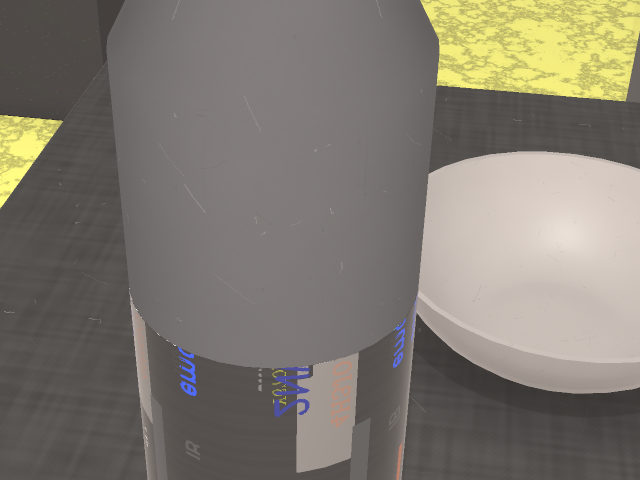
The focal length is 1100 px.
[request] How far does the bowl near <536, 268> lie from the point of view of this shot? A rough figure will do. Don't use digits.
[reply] Twenty-three inches.
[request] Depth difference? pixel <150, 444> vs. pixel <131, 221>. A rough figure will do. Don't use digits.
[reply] Two inches.
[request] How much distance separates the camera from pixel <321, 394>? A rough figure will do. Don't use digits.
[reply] Twelve inches.
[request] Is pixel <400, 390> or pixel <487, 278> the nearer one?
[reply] Pixel <400, 390>.
